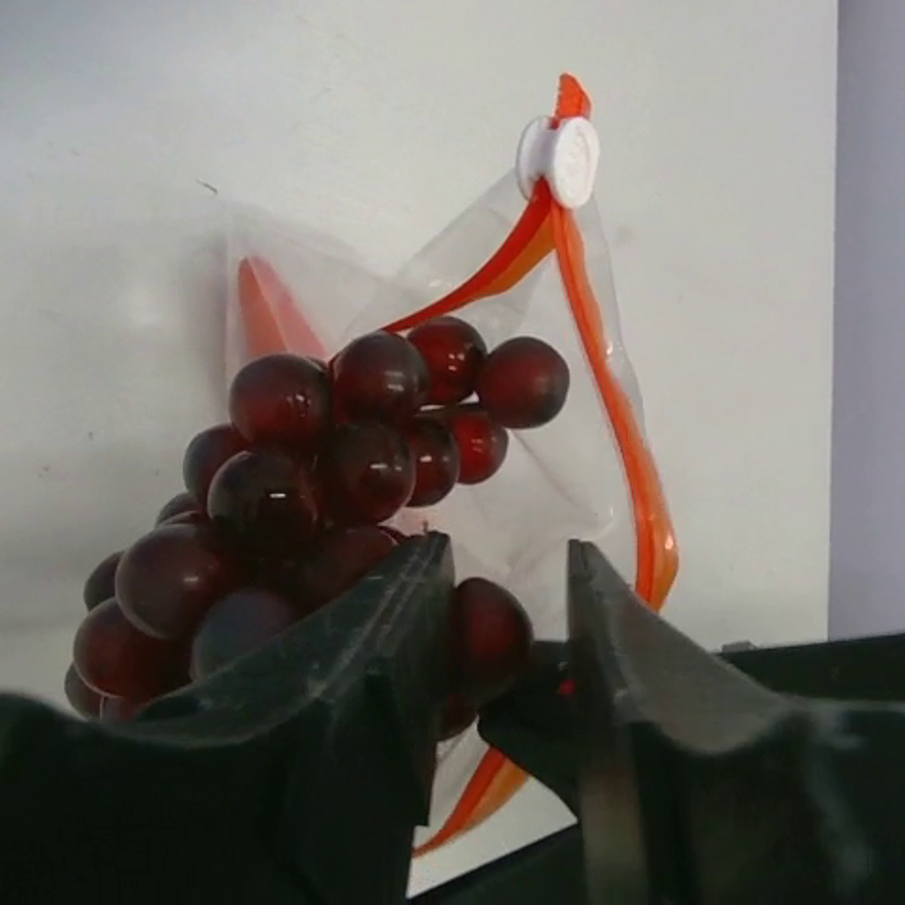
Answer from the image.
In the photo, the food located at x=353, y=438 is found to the left of the gripper.
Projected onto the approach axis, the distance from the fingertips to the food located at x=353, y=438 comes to 18 millimetres.
